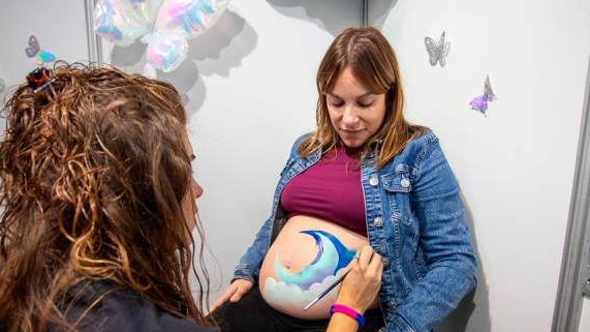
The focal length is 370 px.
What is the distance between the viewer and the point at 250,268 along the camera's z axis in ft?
4.08

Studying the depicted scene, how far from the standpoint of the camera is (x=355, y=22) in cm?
165

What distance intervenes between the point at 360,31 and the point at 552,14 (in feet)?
1.49

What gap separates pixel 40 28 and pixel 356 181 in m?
1.37

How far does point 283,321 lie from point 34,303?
2.34 ft

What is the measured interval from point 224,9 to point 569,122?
1191 mm

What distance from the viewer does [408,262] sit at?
3.44 ft

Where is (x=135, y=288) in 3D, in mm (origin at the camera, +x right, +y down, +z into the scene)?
(-217, 166, 502)

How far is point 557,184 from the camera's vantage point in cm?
86

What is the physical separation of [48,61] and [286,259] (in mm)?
1233

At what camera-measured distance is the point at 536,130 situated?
90 centimetres

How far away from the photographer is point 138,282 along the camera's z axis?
537mm

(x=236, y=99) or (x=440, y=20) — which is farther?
(x=236, y=99)

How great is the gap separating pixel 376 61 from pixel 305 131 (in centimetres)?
70

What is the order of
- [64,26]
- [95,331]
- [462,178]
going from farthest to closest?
[64,26]
[462,178]
[95,331]

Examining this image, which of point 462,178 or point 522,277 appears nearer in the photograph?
point 522,277

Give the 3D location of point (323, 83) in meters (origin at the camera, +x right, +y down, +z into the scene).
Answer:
(0.09, -0.24, 1.10)

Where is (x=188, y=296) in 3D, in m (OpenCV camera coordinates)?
(-0.18, 0.22, 0.62)

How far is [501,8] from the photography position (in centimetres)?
98

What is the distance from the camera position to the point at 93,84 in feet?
1.85

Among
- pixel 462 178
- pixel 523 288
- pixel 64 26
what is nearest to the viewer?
pixel 523 288

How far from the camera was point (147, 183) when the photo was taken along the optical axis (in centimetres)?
54

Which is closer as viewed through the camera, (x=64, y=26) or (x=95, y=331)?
(x=95, y=331)
